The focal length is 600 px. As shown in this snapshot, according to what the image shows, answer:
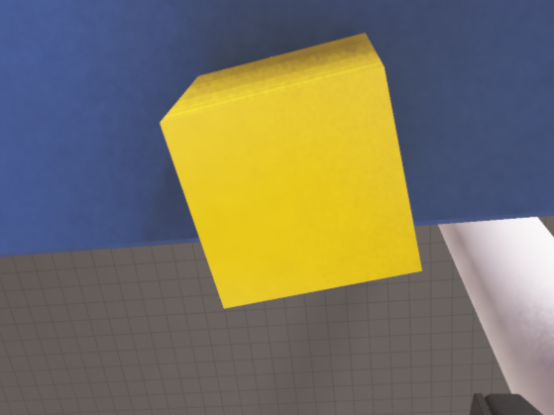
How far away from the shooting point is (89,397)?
1370 millimetres

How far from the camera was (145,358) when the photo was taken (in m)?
1.315

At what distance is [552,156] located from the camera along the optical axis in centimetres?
11.4

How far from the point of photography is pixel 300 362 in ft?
4.254

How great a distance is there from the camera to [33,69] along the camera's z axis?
0.368 feet

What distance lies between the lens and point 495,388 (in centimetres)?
129.7

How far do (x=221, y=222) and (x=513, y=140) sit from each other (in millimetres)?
59

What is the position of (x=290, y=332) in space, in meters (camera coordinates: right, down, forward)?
(0.029, 0.262, 1.267)

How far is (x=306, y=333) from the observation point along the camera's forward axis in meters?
1.266

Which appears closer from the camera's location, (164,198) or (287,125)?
(287,125)

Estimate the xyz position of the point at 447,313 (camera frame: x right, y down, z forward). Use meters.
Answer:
(0.345, 0.215, 1.227)

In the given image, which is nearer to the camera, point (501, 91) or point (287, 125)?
point (287, 125)

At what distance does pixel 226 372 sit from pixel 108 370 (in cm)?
26.5

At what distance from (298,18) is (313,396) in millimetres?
1310

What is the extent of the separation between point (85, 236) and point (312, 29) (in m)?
0.062

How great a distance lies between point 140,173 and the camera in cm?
12.0

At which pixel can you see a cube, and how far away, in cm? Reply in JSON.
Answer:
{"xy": [294, 172], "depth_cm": 8.5}
